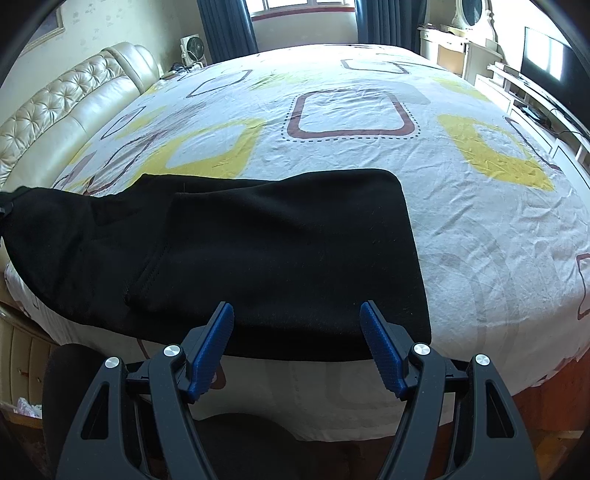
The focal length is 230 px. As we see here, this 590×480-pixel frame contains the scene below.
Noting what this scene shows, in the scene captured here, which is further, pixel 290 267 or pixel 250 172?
pixel 250 172

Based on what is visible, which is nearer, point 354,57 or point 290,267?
point 290,267

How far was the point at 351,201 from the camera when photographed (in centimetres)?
17.8

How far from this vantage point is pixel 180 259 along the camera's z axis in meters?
0.174

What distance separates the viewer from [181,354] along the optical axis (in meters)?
0.068

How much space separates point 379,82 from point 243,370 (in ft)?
2.019

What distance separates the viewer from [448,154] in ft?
0.800

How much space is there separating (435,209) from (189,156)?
0.352 m

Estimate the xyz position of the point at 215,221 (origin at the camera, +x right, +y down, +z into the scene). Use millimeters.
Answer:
(-72, -22, 188)

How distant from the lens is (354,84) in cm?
42.1

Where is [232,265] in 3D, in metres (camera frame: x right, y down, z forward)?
(-0.048, 0.014, 0.163)

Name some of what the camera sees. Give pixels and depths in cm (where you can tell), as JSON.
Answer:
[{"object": "cream tufted headboard", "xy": [55, 111]}, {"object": "black pants", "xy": [266, 255], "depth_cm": 16.5}, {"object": "dark television", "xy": [546, 55]}, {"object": "bed", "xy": [479, 222], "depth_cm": 18.2}]

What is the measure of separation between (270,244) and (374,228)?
79 millimetres

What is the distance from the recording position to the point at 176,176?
252mm

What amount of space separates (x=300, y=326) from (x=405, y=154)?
245 mm

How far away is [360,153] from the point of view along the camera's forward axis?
25.9 cm

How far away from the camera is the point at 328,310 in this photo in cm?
13.8

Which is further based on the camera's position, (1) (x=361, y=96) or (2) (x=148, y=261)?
(1) (x=361, y=96)
